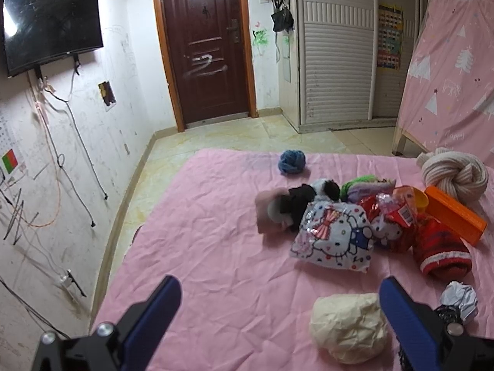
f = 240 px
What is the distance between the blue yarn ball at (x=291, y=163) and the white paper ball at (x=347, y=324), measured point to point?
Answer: Roughly 21.6 cm.
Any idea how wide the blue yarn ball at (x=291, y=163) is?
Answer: Roughly 3.5 cm.
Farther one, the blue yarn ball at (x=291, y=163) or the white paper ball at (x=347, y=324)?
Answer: The blue yarn ball.
